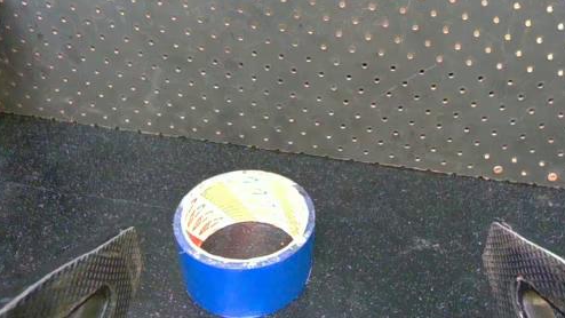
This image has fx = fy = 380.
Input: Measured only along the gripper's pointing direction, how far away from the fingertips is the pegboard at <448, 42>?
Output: 24 centimeters forward.
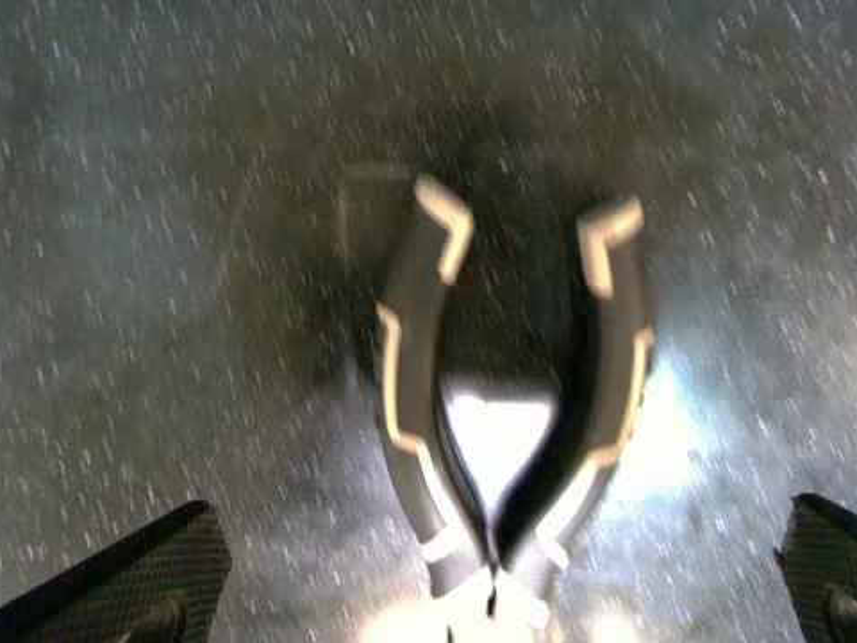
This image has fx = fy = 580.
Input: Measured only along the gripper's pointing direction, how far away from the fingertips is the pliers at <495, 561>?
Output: 3 centimeters forward.
